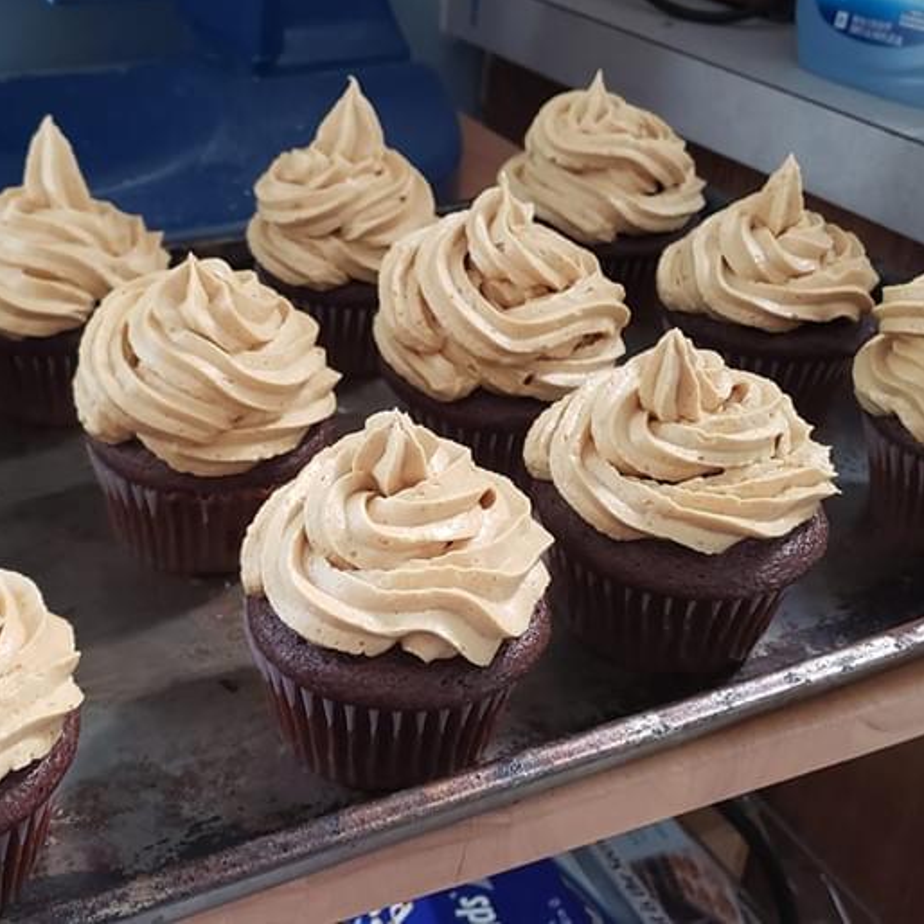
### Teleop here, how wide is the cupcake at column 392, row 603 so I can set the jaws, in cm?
6.5

